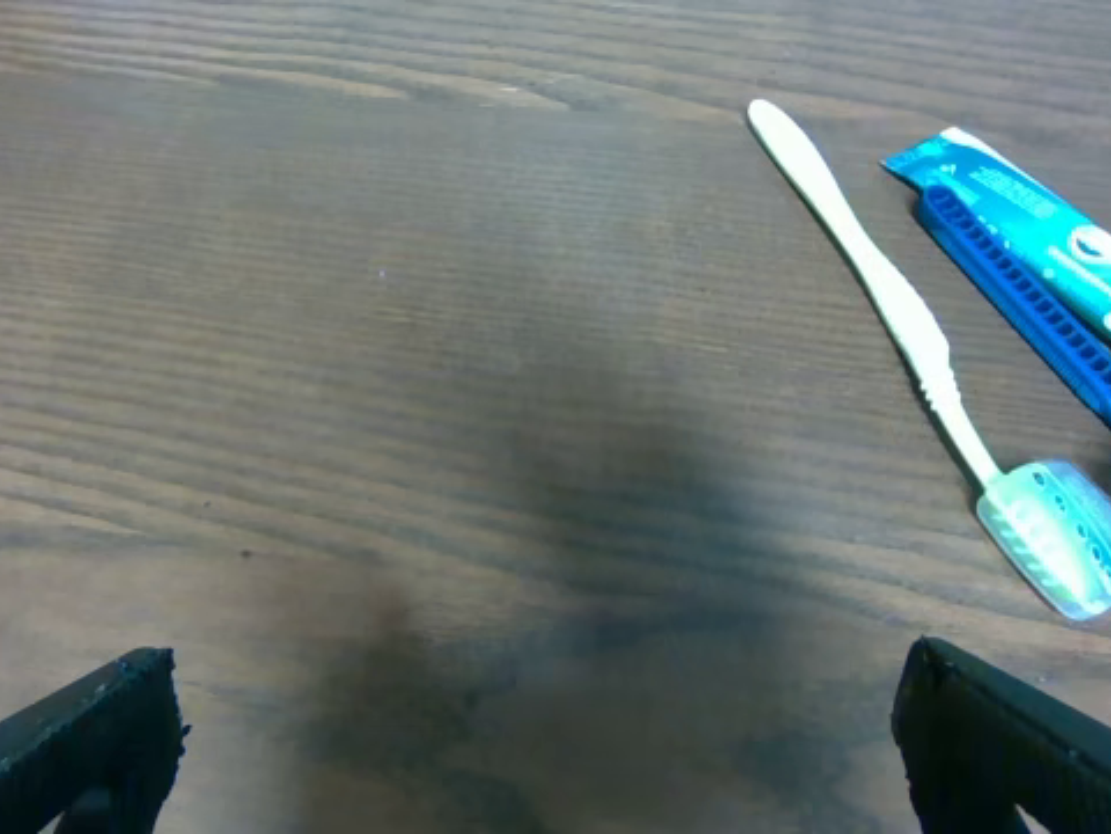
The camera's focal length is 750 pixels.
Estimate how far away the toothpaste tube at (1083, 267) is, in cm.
21.6
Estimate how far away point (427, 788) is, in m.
0.17
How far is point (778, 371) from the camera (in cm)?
21.8
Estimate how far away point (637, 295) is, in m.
0.23
